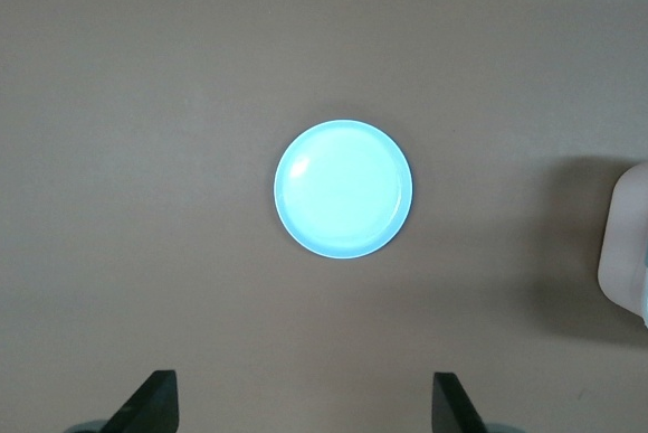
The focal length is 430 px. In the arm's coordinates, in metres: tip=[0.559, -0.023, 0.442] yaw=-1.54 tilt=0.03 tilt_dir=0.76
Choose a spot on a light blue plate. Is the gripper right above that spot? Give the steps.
Light blue plate: at (344, 182)
Going straight down, the gripper lands at: (331, 257)
Error right in the picture ≈ 0.020 m
Error up in the picture ≈ 0.101 m
Picture right, in the arm's axes = (cos(yaw), sin(yaw)) = (cos(-1.54), sin(-1.54)) = (0.031, -1.000)
Picture up, in the arm's axes = (-sin(yaw), cos(yaw)) = (1.000, 0.031)
Move = error right × picture right + error up × picture up = 0.020 × (0.031, -1.000) + 0.101 × (1.000, 0.031) = (0.102, -0.017) m
Goal = tip + move = (0.559, -0.023) + (0.102, -0.017) = (0.661, -0.040) m
Distance to move = √(0.102² + (-0.017)²) = 0.103 m
Lined up (within 0.02 m)? 0.103 ≥ 0.02, so no
